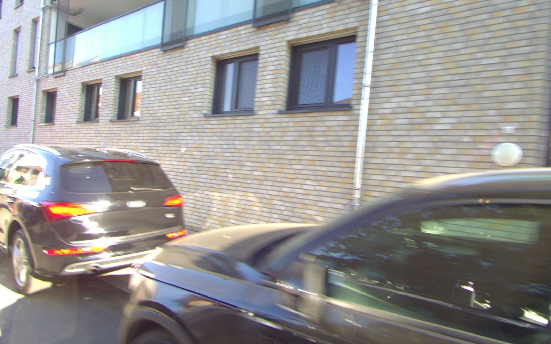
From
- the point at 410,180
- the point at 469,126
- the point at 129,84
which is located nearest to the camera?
the point at 469,126

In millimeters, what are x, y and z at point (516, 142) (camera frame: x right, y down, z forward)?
(2940, -341, 4059)

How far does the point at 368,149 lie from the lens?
5.15m

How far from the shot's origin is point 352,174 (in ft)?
17.3

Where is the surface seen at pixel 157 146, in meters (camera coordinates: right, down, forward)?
(-2.93, -0.62, 8.40)

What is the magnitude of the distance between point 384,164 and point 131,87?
773cm

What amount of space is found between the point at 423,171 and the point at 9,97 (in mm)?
17737

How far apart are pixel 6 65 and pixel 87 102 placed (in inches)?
305

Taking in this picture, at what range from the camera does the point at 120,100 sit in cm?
992

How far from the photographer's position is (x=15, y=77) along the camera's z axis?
1479 cm

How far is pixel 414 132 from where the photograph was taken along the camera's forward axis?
15.6ft

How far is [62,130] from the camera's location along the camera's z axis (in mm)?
11631

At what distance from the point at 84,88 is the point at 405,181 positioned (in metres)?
10.7

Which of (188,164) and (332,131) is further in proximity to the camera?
(188,164)

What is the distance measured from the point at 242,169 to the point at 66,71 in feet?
29.2

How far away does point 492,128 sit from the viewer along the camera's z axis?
420cm

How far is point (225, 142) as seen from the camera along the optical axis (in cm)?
698

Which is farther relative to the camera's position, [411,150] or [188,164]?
[188,164]

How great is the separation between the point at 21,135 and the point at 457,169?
1594cm

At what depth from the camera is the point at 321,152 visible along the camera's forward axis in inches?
220

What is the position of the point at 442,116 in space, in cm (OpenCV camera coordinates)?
(228, -73, 457)

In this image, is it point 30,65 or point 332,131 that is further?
point 30,65

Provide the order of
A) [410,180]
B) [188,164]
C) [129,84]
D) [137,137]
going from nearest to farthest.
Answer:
[410,180]
[188,164]
[137,137]
[129,84]
